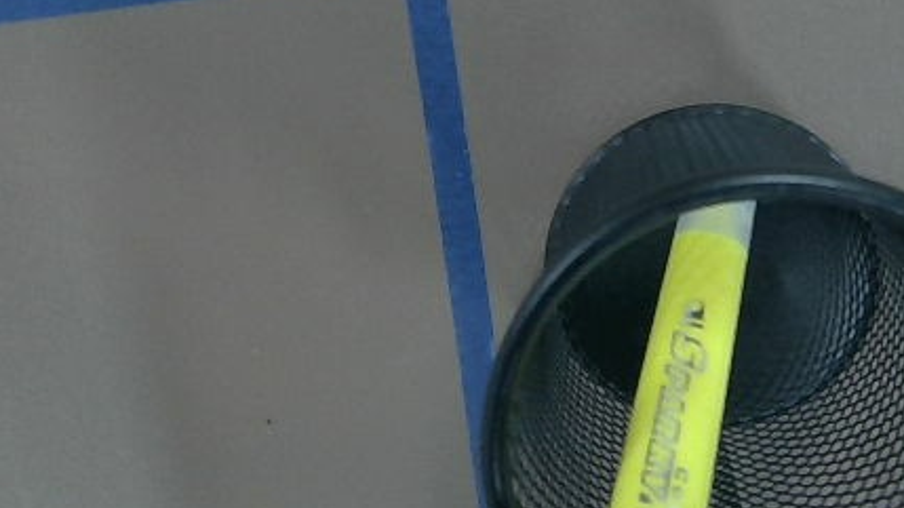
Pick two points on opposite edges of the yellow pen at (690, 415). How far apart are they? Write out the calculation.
Actual span ≈ 1.5 cm
Edges: (634, 404), (721, 421)
Span in pixels = sqrt((721 - 634)^2 + (421 - 404)^2) = 89 px
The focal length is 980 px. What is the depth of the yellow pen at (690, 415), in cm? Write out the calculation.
Depth = focal length * actual span / span in pixels = 980 * 1.5 / 89 = 16.5 cm
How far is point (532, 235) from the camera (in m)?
0.244
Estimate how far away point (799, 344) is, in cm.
24.2
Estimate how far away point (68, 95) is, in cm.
24.5
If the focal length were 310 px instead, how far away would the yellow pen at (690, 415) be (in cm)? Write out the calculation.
Depth = focal length * actual span / span in pixels = 310 * 1.5 / 89 = 5.2 cm
